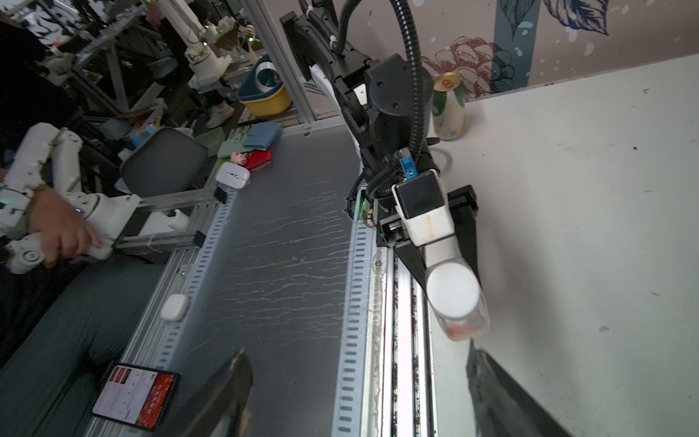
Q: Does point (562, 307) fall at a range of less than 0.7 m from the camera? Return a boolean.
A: true
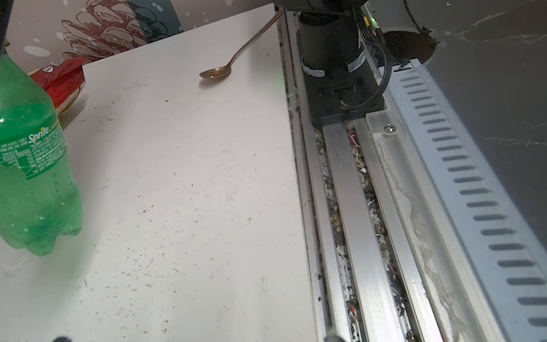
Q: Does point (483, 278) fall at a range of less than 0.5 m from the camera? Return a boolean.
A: true
